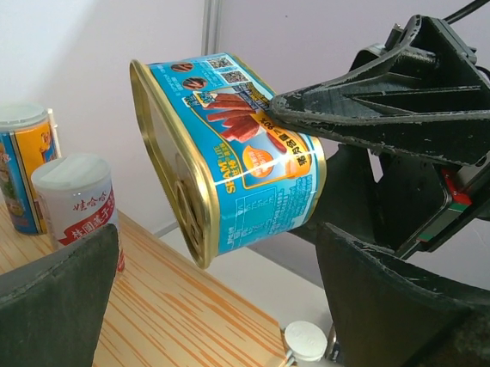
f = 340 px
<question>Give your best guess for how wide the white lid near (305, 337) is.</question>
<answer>roughly 3.5 centimetres</answer>
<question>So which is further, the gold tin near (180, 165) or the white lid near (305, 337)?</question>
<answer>the white lid</answer>
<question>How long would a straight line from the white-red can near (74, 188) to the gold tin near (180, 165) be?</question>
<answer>roughly 18.3 centimetres</answer>
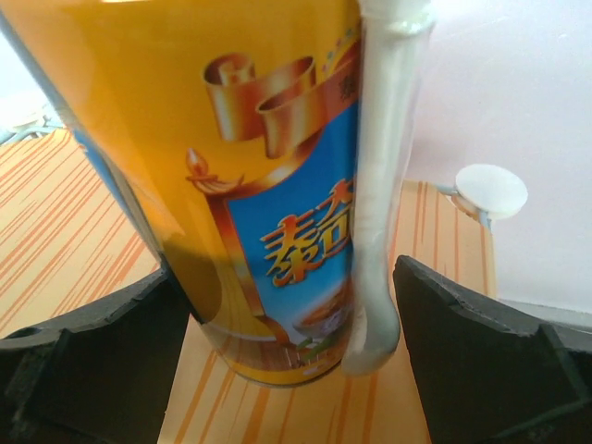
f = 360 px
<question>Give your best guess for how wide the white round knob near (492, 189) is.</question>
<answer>roughly 3.5 centimetres</answer>
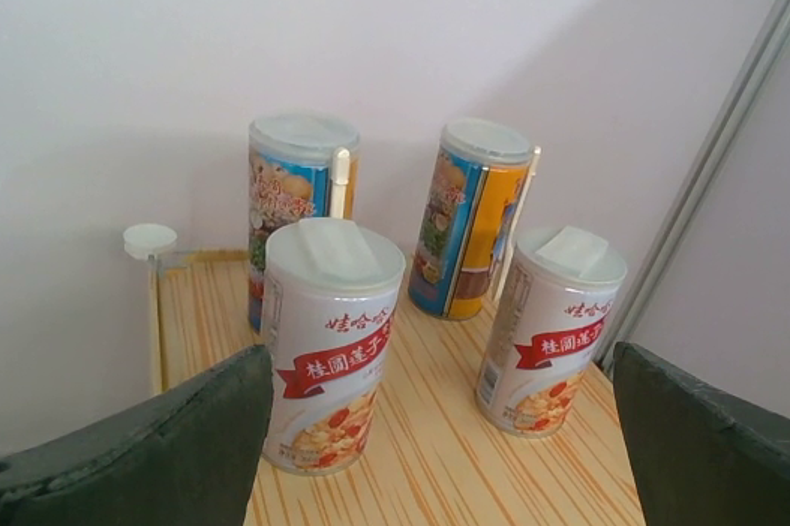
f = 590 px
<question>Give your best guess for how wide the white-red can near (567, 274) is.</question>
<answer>roughly 6.2 centimetres</answer>
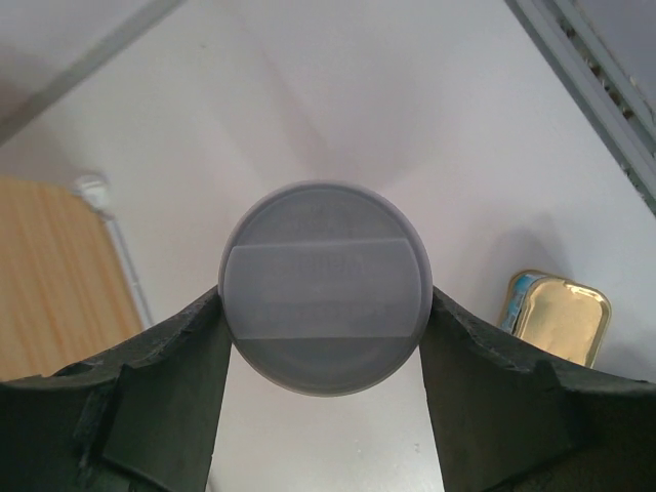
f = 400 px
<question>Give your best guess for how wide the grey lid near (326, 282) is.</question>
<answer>roughly 6.3 centimetres</answer>
